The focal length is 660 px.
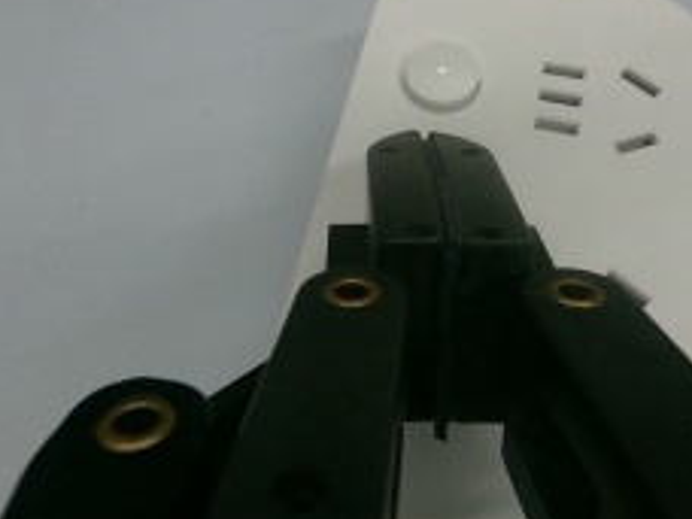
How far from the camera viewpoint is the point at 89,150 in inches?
6.25

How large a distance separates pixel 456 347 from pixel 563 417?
0.062 feet

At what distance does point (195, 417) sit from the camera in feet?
0.205

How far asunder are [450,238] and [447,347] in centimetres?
1.4

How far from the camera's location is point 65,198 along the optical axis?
15.4 cm

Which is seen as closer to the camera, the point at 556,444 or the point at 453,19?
the point at 556,444

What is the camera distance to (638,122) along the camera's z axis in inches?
4.57

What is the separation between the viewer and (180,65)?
0.167 metres

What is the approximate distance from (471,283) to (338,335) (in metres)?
0.020

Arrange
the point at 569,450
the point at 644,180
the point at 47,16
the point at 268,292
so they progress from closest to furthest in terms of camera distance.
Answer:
1. the point at 569,450
2. the point at 644,180
3. the point at 268,292
4. the point at 47,16

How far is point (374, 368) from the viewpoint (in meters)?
0.064

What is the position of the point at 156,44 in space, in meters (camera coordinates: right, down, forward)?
(-0.049, -0.056, 0.171)

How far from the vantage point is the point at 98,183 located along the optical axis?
15.5cm

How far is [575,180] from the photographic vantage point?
0.369 ft

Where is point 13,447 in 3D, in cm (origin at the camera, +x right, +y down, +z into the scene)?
(-6.4, 3.6, 13.3)

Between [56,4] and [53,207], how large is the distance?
0.063 m

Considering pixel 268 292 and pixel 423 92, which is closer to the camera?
pixel 423 92

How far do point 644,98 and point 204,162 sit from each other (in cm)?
9.6

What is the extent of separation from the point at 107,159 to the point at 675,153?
0.404ft

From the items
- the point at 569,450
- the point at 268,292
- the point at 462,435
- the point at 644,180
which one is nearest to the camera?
the point at 569,450

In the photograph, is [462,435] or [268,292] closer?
[462,435]

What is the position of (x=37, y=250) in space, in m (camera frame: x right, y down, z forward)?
(-0.068, -0.002, 0.149)

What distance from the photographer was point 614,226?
0.109 meters
